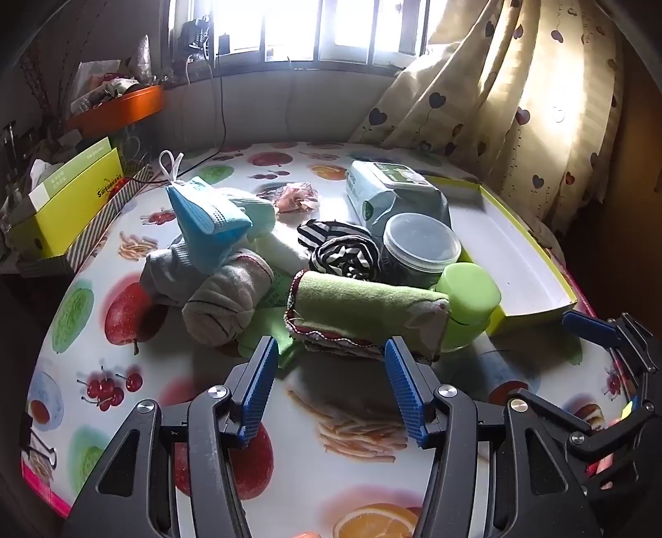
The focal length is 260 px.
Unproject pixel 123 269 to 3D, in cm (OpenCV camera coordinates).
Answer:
(-25.0, -1.0, 23.4)

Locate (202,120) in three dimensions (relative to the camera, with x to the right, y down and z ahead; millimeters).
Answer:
(-341, -424, 527)

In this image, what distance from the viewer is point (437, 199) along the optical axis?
266 millimetres

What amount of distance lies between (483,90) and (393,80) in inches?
9.76

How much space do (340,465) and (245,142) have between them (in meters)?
0.688

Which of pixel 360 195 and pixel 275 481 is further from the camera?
pixel 360 195

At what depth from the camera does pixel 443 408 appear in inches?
2.69

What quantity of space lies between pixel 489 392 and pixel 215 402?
0.204m

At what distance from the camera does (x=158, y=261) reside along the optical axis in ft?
0.607

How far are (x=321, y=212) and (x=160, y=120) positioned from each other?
23.91 inches

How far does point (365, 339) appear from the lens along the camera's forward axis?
16.7 cm

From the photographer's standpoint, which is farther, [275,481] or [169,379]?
[169,379]

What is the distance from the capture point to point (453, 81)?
411 mm

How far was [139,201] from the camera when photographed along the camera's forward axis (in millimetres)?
341

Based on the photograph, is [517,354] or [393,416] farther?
[517,354]

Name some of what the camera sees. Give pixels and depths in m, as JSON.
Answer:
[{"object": "rolled towel", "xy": [368, 306], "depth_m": 0.167}]

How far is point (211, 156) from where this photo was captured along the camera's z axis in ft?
1.598

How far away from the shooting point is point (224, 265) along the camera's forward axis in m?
0.186
